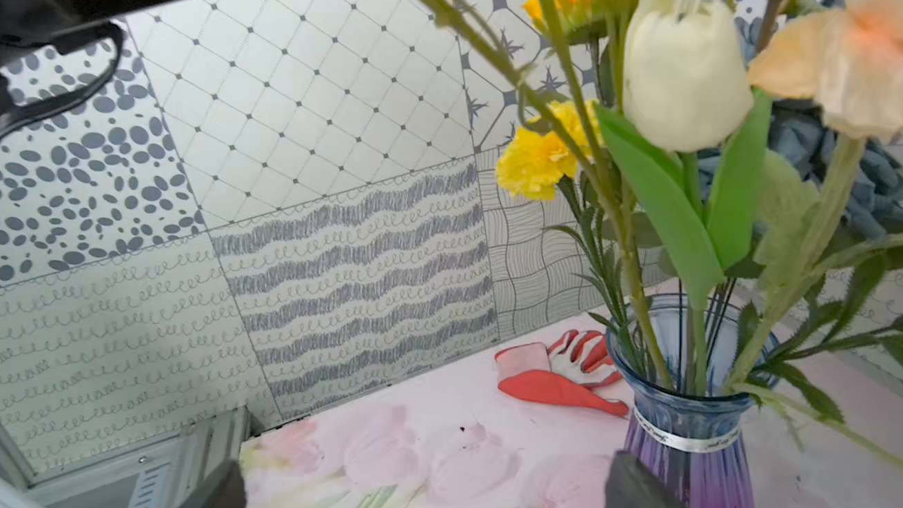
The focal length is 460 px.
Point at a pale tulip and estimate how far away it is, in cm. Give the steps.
Pixel: (684, 79)
Endpoints: (686, 151), (691, 12)
Size in pixels = √((691 - 686)² + (151 - 12)²) = 139 px
Actual size ≈ 4.3 cm
Depth = focal length · actual size / size in pixels = 460 · 4.3 / 139 = 14.2 cm
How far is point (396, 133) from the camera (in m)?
0.586
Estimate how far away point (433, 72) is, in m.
0.573
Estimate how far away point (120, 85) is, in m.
0.497
